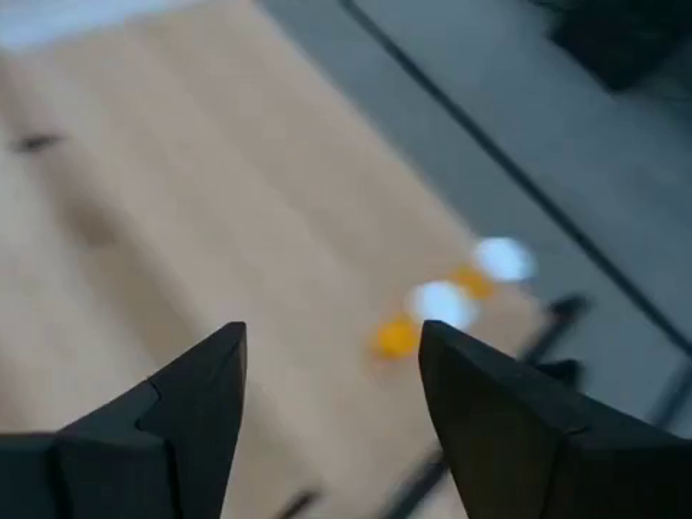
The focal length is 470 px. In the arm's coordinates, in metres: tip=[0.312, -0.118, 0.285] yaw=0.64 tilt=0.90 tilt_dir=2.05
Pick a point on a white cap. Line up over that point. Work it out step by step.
White cap: pixel (505, 260)
Spot straight below the gripper: (229, 474)
Offset right in the picture: about 0.124 m
Offset up in the picture: about 0.087 m
Picture right, in the arm's axes = (cos(yaw), sin(yaw)) = (cos(0.64), sin(0.64)) = (0.802, 0.597)
Picture up, in the arm's axes = (-sin(yaw), cos(yaw)) = (-0.597, 0.802)
Move = offset right * picture right + offset up * picture up = 0.124 * (0.802, 0.597) + 0.087 * (-0.597, 0.802) = (0.048, 0.144) m
Goal = tip + move = (0.312, -0.118) + (0.048, 0.144) = (0.360, 0.026) m
Length of the move = sqrt(0.048^2 + 0.144^2) = 0.152 m
Lined up before the move (within 0.02 m)? 0.152 >= 0.02, so no
